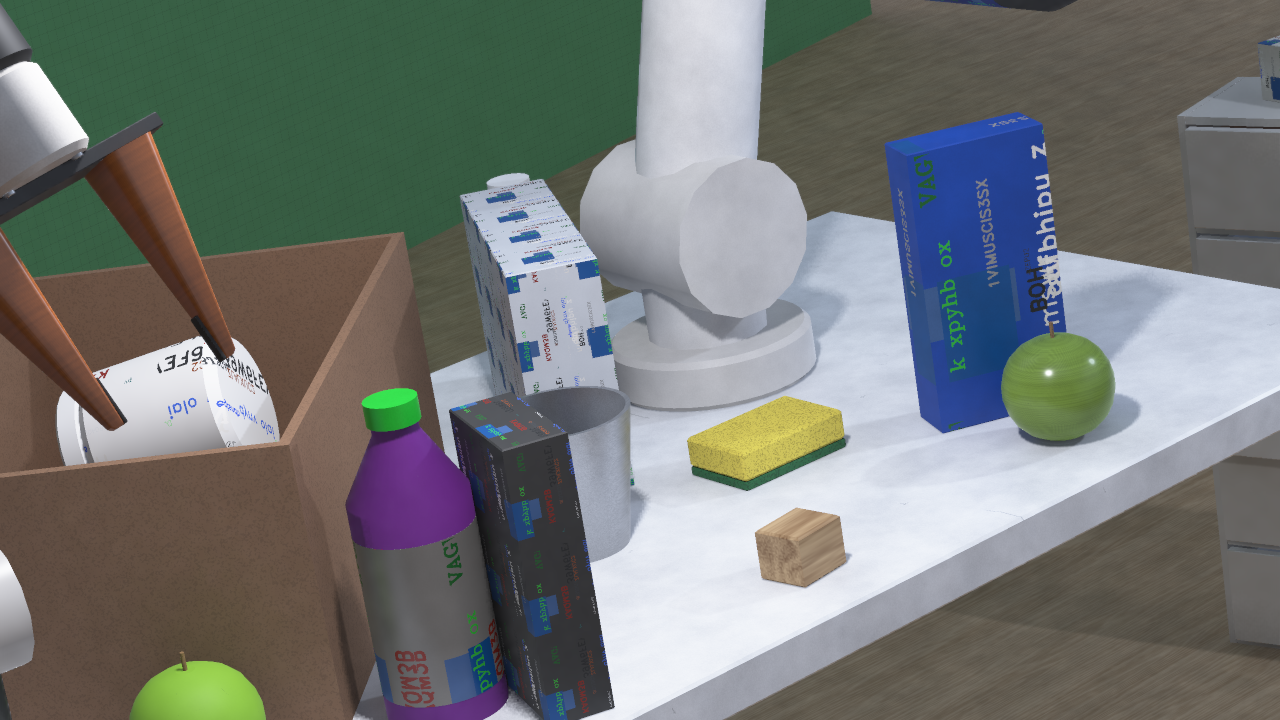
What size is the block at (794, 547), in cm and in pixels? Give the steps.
True size ≈ 5.0 cm
Edge pixels: (758, 553), (843, 541)
Apparent size = √((843 − 758)² + (553 − 541)²) = 86 px
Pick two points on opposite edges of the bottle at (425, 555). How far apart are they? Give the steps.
True size ≈ 6.7 cm
Edge pixels: (358, 569), (481, 545)
Apparent size = √((481 − 358)² + (569 − 545)²) = 125 px
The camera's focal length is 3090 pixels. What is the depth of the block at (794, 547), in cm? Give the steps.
Distance = focal length × true size / apparent size = 3090 × 5.0 / 86 = 179.7 cm
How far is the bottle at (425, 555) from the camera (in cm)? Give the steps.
Distance = focal length × true size / apparent size = 3090 × 6.7 / 125 = 165.6 cm
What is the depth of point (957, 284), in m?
1.955
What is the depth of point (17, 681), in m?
1.700
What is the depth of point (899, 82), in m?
6.424
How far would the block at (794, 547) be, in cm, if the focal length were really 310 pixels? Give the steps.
Distance = focal length × true size / apparent size = 310 × 5.0 / 86 = 18.0 cm
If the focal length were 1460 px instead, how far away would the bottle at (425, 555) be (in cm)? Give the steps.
Distance = focal length × true size / apparent size = 1460 × 6.7 / 125 = 78.3 cm
